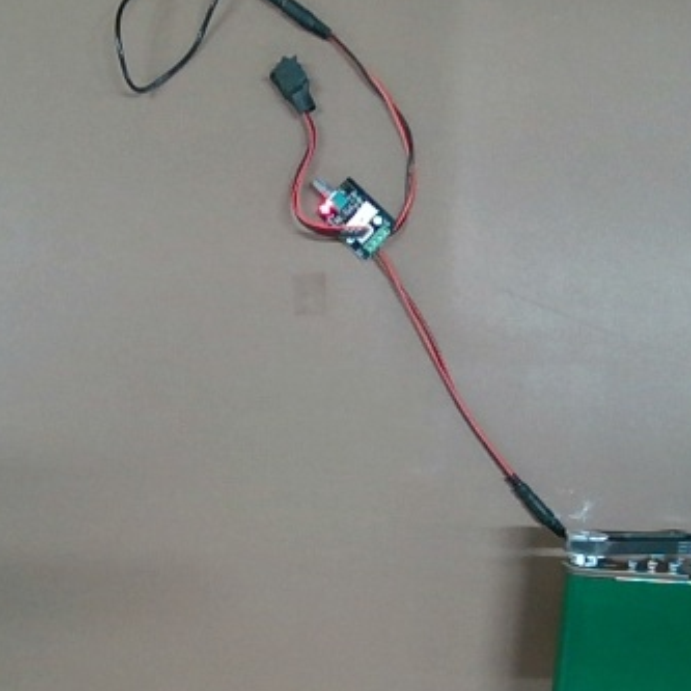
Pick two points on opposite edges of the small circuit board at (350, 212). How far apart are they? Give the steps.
Actual size ≈ 6.4 cm
Edge pixels: (319, 181), (382, 244)
Size in the image = √((382 − 319)² + (244 − 181)²) = 89 px
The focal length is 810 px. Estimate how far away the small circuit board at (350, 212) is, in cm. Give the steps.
Distance = focal length × actual size ÷ size in the image = 810 × 6.4 ÷ 89 = 58.2 cm
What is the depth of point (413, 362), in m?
0.588
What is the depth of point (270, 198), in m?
0.572
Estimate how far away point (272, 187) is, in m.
0.572
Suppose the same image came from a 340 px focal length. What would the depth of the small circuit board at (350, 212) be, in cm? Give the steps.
Distance = focal length × actual size ÷ size in the image = 340 × 6.4 ÷ 89 = 24.4 cm
